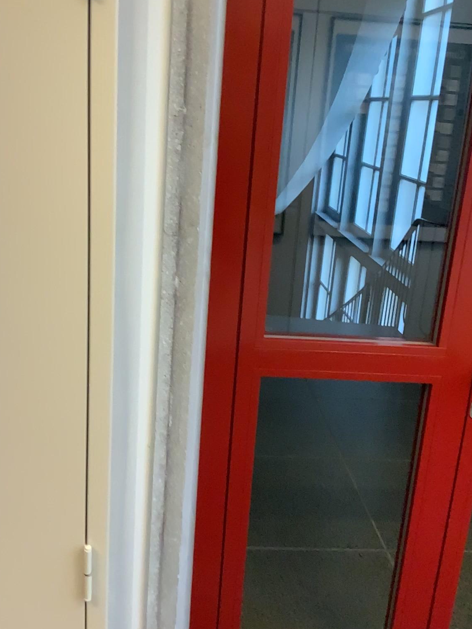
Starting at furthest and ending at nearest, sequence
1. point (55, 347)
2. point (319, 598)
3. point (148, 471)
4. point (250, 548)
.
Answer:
point (250, 548), point (319, 598), point (148, 471), point (55, 347)

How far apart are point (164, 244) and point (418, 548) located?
3.39 feet

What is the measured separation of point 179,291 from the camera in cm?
137

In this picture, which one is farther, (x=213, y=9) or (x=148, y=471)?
(x=148, y=471)

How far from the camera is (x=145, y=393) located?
1.45 meters

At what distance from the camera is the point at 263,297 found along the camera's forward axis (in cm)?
153

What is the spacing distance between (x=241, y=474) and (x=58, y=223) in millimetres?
989

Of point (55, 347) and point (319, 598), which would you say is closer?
point (55, 347)

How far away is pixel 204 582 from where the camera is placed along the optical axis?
168cm

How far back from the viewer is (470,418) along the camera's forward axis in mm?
1598

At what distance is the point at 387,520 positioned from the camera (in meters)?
2.73

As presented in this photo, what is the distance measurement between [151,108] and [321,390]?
2.83 metres

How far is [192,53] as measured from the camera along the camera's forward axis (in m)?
1.24

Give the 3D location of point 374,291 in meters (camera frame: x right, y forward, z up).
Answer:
(0.91, 4.35, 0.15)

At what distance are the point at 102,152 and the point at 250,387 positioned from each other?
0.88 meters

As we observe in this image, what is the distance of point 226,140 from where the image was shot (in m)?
1.35

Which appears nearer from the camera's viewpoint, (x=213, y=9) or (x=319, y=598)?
(x=213, y=9)

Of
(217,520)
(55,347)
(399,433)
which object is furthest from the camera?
(399,433)

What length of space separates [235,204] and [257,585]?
1.48m

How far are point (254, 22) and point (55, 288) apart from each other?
763mm

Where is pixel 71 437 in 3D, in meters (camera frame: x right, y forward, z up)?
(-0.22, 0.89, -0.16)

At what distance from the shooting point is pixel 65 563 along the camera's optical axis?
37.3 inches

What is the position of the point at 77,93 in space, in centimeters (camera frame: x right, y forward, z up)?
(-18, 75, 25)
